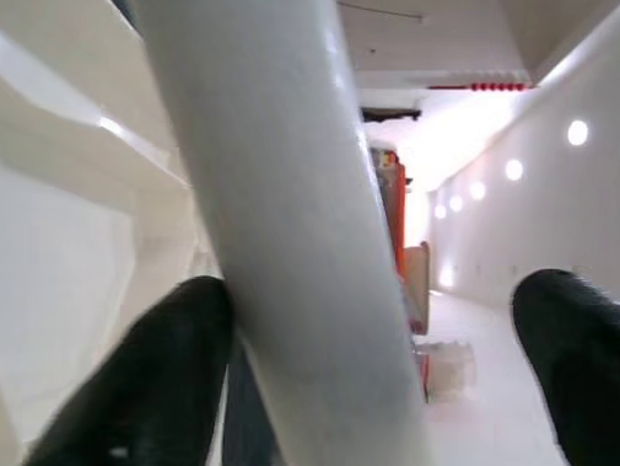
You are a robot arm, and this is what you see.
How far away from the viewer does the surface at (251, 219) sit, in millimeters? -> 84 mm
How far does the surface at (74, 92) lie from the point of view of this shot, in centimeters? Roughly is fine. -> 22 cm
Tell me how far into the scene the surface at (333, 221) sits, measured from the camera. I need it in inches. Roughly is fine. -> 3 in
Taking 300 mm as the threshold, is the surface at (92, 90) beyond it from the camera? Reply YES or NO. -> NO
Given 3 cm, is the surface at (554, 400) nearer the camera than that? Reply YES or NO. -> NO
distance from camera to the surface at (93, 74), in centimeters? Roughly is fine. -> 23 cm
